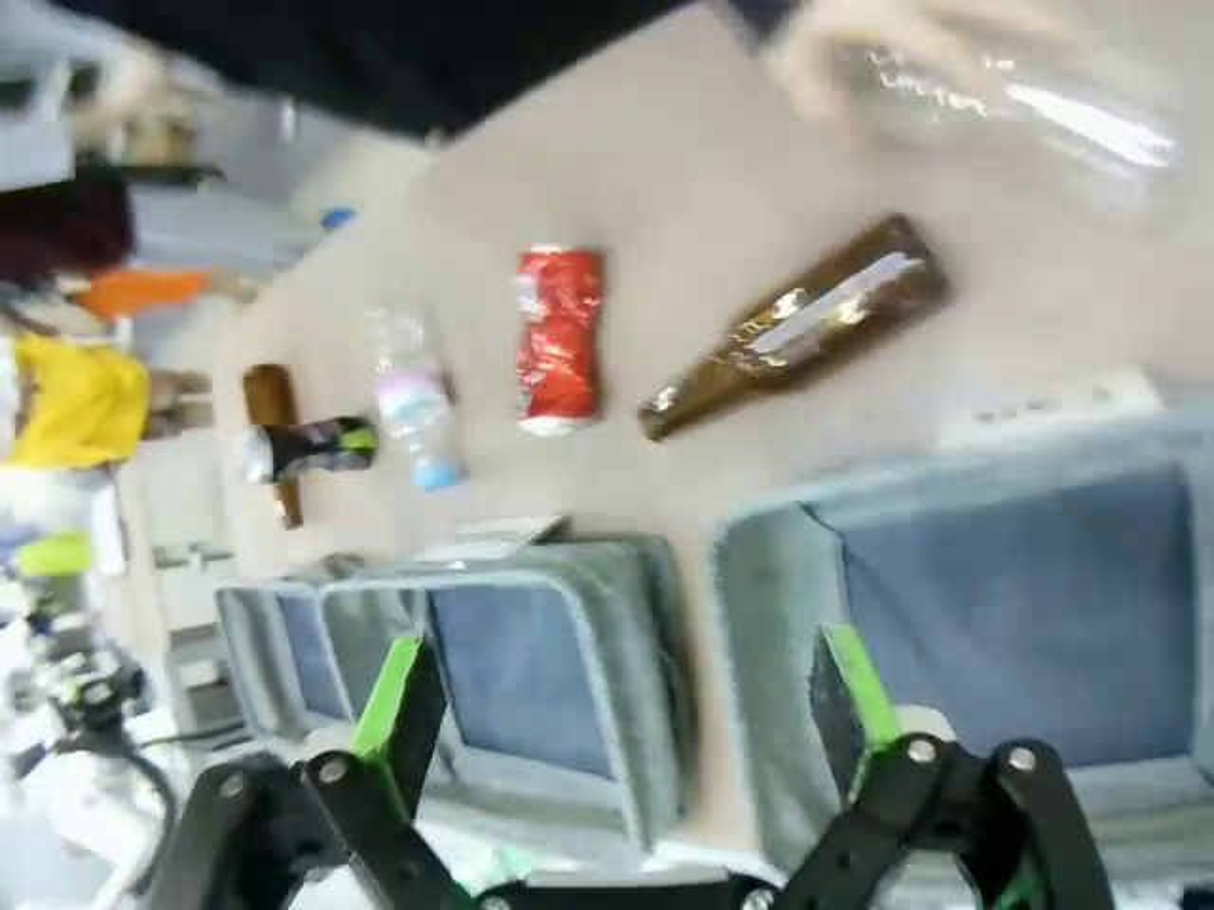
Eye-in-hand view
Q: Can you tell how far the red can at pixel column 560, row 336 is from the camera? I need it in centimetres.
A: The estimated depth of the red can at pixel column 560, row 336 from the camera is 45.0 centimetres.
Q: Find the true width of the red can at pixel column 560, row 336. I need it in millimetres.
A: The real width of the red can at pixel column 560, row 336 is roughly 54 millimetres.
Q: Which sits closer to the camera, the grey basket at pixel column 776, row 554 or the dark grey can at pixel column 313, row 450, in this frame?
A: Of the dark grey can at pixel column 313, row 450 and the grey basket at pixel column 776, row 554, the one nearer the lens is the grey basket.
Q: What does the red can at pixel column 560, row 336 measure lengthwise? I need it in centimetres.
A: The longest side of the red can at pixel column 560, row 336 is approximately 12.4 centimetres.
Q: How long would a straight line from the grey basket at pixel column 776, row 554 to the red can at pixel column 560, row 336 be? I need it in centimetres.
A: The segment joining the grey basket at pixel column 776, row 554 and the red can at pixel column 560, row 336 has a length of 20.0 centimetres.
